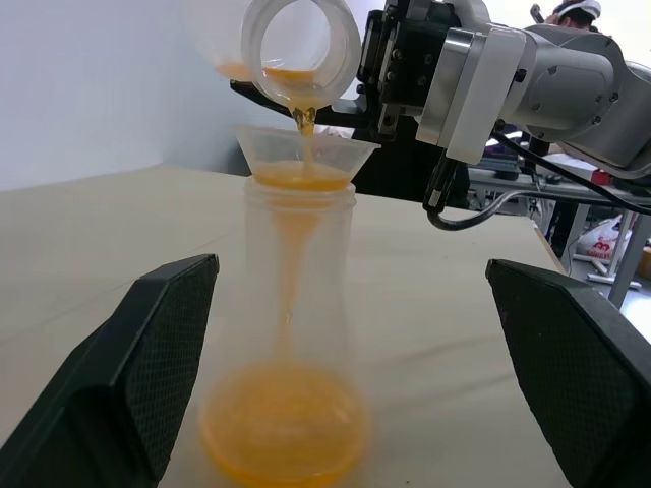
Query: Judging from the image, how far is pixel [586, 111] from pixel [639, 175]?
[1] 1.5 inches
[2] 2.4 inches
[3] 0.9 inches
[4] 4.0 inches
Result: [2]
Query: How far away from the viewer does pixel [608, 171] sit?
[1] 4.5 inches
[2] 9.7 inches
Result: [2]
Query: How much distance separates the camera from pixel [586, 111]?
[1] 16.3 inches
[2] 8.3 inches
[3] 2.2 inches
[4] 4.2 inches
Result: [2]
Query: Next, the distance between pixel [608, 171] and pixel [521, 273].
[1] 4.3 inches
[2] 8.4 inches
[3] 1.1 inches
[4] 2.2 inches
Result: [2]
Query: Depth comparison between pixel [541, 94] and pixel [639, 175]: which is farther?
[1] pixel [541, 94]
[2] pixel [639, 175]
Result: [2]
